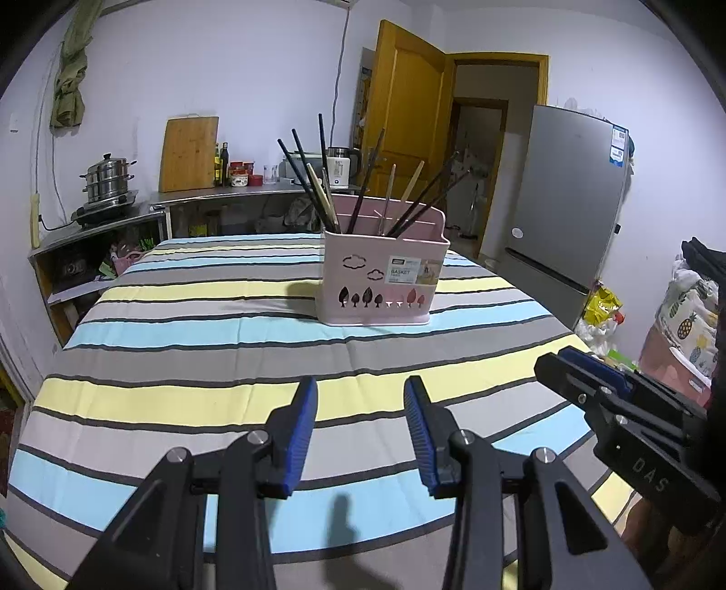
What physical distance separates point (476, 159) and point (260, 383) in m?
4.471

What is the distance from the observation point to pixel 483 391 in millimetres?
256

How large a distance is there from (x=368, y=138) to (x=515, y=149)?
197.9 centimetres

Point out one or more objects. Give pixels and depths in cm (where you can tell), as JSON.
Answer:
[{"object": "striped cloth", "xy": [203, 353], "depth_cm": 25.2}, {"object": "pink utensil basket", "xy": [381, 277], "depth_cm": 31.3}, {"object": "grey fridge", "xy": [566, 200], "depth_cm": 89.1}, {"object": "kettle", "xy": [337, 168], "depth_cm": 136.6}, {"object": "steel counter", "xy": [217, 194], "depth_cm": 105.6}, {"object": "steamer pot", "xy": [106, 179]}]

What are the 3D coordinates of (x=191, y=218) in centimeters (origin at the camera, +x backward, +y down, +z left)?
(-128.7, -51.6, 93.1)

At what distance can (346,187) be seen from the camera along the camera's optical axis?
4.751ft

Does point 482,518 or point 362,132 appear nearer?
point 482,518

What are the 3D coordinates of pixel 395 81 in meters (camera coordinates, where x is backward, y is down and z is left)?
(-1.339, -1.497, -0.236)

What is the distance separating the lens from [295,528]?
0.132m

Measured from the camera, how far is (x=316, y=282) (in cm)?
41.4

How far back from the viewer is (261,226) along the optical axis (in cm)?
157.6

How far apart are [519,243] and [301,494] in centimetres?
134.9

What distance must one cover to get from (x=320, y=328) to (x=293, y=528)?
8.64 inches

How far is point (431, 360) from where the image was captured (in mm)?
292

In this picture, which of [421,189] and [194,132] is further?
[421,189]

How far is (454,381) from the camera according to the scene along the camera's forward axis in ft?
0.881

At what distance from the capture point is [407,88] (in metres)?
1.413

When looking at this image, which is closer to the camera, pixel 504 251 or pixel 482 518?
pixel 482 518
